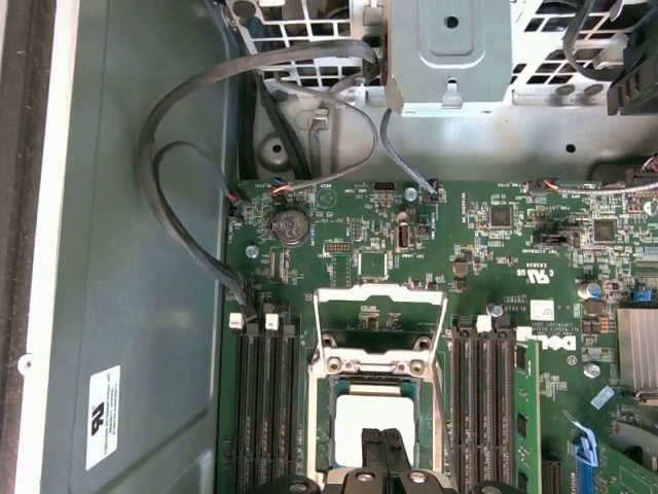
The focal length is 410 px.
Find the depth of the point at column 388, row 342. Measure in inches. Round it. 9 in.
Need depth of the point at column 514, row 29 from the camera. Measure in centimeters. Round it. 20 cm.
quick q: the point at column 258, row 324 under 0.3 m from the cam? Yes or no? Yes.
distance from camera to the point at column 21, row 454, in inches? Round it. 4 in.
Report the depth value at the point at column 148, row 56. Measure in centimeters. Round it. 16 cm.
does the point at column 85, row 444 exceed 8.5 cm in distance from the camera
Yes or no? Yes.
